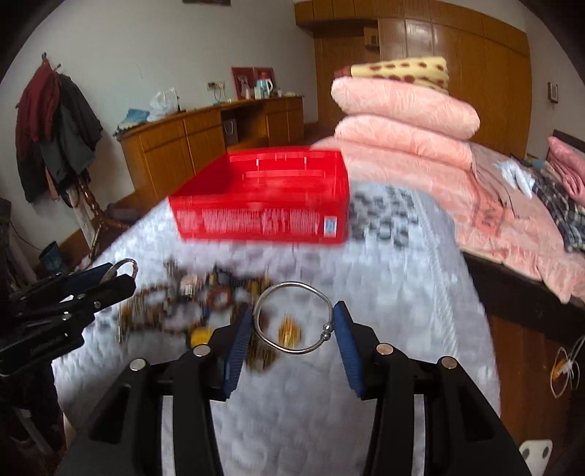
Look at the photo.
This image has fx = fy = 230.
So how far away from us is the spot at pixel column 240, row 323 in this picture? 0.10m.
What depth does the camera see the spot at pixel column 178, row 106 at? 1.39m.
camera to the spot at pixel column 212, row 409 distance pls 0.14m.
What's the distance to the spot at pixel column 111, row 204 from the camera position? 1.29m.
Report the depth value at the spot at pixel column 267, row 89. 1.98m.
